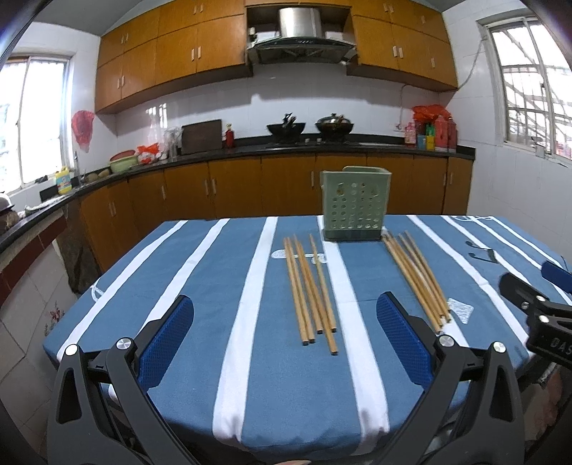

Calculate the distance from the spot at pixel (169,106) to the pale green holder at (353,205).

about 2.24 metres

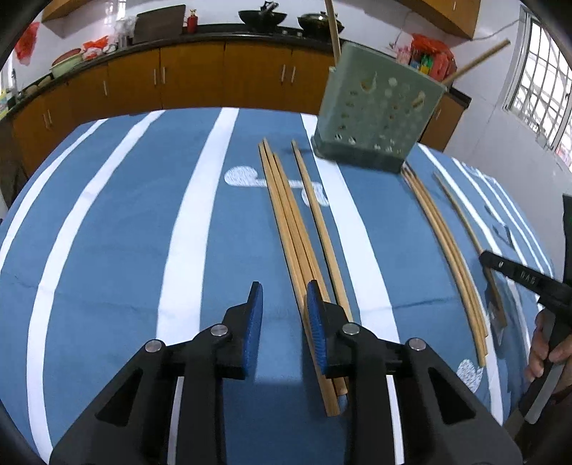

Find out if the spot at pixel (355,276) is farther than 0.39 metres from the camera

nope

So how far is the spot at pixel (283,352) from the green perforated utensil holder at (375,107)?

about 0.25 metres

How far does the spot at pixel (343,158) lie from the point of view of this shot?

about 0.26 metres

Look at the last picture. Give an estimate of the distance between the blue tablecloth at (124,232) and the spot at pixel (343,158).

about 0.25 metres

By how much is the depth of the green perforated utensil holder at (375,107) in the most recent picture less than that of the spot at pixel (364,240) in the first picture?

0.24 metres

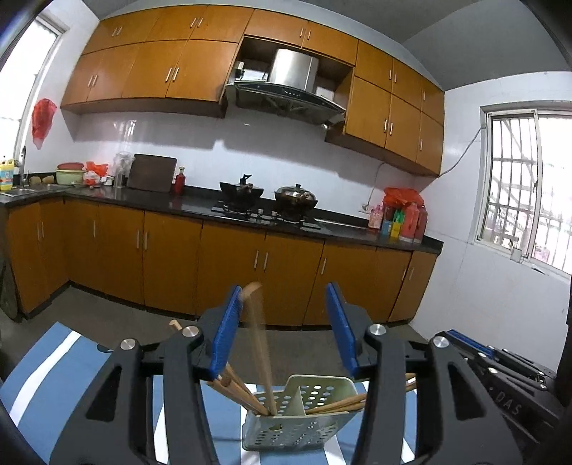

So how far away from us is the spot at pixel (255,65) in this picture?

about 1.54 metres

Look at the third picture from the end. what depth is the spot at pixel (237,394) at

about 0.17 metres

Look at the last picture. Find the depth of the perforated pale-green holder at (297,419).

about 0.18 metres

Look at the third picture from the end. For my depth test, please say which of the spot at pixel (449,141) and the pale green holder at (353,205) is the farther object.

the spot at pixel (449,141)

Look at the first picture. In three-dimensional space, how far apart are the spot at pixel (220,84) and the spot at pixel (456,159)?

about 2.28 metres

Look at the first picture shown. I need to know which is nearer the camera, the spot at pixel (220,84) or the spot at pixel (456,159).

the spot at pixel (456,159)

